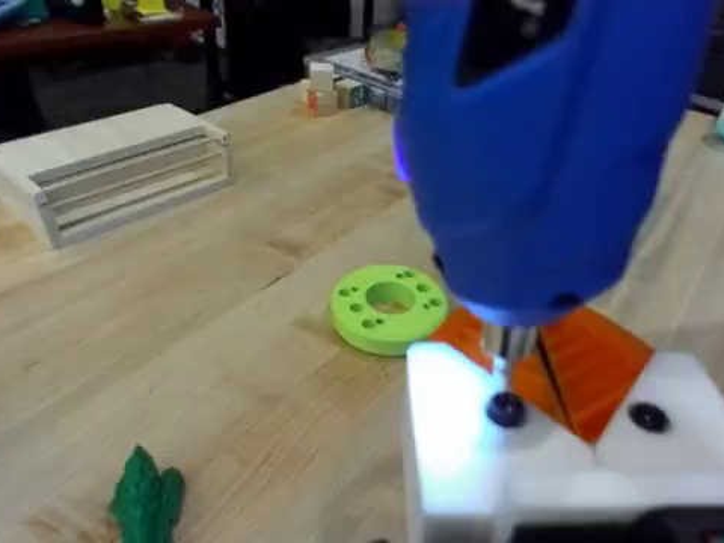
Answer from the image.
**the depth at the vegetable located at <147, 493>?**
The depth is 27.5 centimetres.

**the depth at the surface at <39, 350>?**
The depth is 38.1 centimetres.

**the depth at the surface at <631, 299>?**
The depth is 45.5 centimetres.

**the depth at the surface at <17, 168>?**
The depth is 47.1 centimetres.

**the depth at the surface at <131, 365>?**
The depth is 37.3 centimetres.

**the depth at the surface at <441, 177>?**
The depth is 10.2 centimetres.

